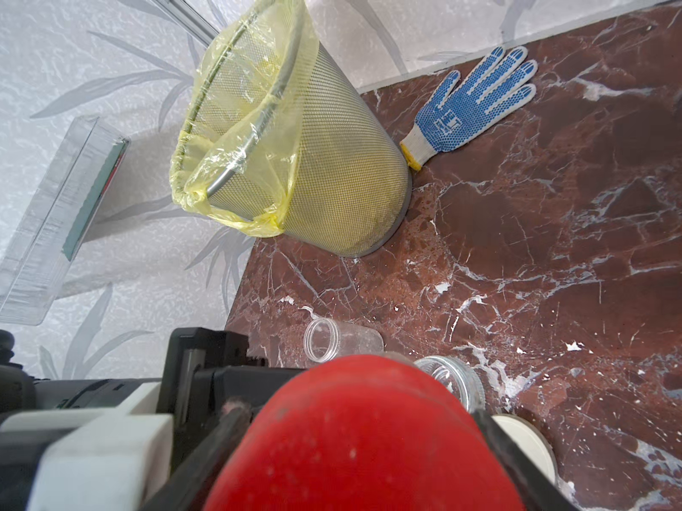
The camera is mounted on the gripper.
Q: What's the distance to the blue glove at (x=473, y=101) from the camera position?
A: Approx. 17.7 inches
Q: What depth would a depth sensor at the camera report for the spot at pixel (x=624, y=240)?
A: Approx. 11.2 inches
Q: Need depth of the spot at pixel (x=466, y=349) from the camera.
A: Approx. 14.1 inches
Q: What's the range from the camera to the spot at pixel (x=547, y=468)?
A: Approx. 10.4 inches
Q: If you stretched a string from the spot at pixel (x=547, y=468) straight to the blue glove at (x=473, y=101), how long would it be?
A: Approx. 18.1 inches
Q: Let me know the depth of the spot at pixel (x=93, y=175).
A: Approx. 21.3 inches
